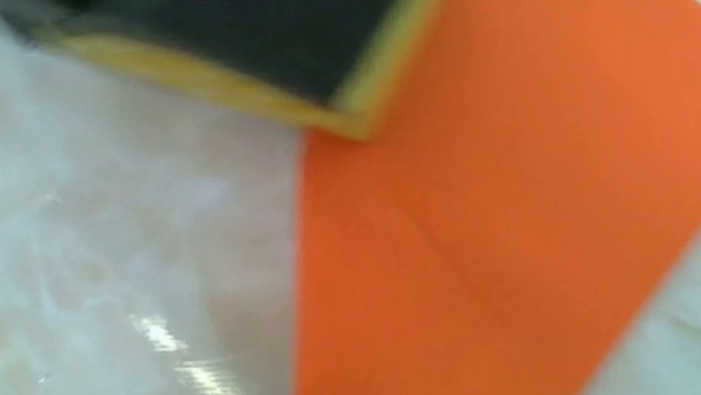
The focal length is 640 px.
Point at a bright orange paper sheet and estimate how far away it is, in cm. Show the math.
Pixel: (580, 112)
Endpoints: (308, 149), (599, 362)
Span in pixels = √((599 − 308)² + (362 − 149)²) = 361 px
Physical span ≈ 9.0 cm
Distance = focal length × physical span ÷ span in pixels = 640 × 9.0 ÷ 361 = 16.0 cm
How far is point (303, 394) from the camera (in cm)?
14.8
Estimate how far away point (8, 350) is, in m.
0.148
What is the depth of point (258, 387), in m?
0.148
